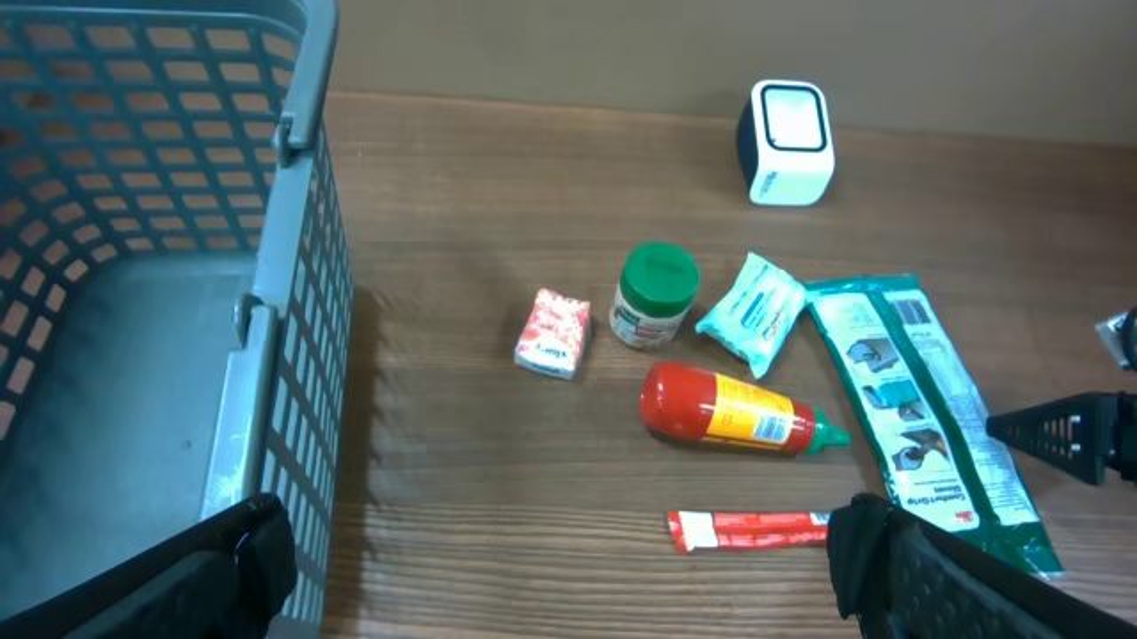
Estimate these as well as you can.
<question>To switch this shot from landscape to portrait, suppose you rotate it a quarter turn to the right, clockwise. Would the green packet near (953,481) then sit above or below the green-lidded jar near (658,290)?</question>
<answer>Below</answer>
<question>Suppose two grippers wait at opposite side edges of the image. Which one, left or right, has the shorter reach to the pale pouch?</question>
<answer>Right</answer>
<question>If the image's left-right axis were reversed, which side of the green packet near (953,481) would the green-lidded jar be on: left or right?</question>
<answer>Right</answer>
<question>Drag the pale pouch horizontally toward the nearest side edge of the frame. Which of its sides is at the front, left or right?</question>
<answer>Right</answer>
